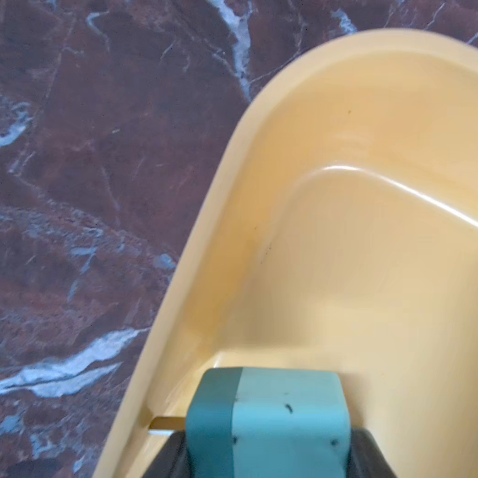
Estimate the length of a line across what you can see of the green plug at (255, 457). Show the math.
Physical span ≈ 4.3 cm
Endpoints: (189, 457), (348, 459)
Span in pixels = √((348 - 189)² + (459 - 457)²) = 159 px
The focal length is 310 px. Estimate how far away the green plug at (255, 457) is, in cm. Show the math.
Depth = focal length × physical span / span in pixels = 310 × 4.3 / 159 = 8.4 cm
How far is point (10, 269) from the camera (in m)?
0.15
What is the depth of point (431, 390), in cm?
14.6
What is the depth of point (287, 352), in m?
0.15
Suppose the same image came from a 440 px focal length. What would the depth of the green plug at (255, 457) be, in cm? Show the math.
Depth = focal length × physical span / span in pixels = 440 × 4.3 / 159 = 11.9 cm
